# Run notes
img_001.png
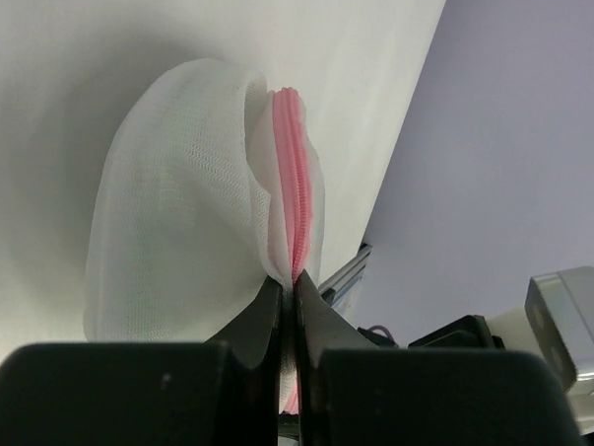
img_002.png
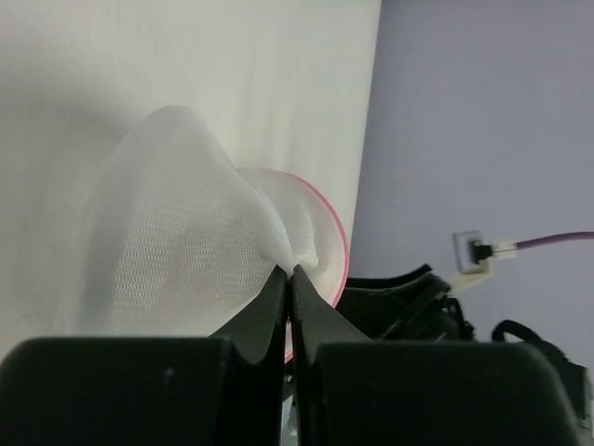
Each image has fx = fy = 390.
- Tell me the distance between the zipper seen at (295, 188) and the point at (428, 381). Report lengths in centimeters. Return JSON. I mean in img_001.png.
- {"value_cm": 9.8}
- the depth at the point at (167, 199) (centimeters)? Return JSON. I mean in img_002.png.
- {"value_cm": 16.8}
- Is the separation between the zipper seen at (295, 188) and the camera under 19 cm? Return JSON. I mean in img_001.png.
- {"value": true}
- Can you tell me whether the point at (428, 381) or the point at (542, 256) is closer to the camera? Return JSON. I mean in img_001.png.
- {"value": "point at (428, 381)"}
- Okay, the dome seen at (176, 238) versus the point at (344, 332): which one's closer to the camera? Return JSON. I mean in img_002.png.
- {"value": "point at (344, 332)"}
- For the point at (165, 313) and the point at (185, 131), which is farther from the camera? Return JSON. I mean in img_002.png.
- {"value": "point at (185, 131)"}
